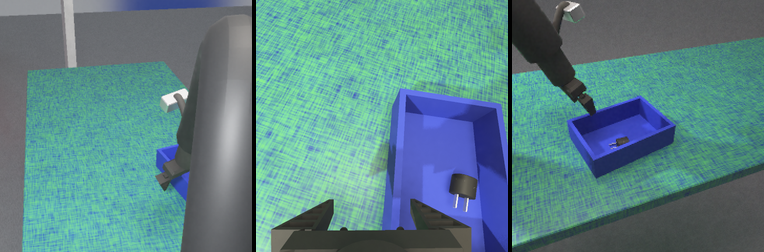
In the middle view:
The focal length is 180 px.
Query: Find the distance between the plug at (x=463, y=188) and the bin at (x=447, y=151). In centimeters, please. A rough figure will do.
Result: 6 centimeters
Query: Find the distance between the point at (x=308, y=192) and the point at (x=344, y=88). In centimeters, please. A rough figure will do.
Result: 15 centimeters
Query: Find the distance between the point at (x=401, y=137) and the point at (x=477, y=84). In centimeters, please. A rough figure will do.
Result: 19 centimeters
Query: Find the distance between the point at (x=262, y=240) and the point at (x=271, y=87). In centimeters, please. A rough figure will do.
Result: 19 centimeters
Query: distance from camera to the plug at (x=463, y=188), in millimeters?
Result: 208 millimeters
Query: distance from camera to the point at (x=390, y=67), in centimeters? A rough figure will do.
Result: 29 centimeters
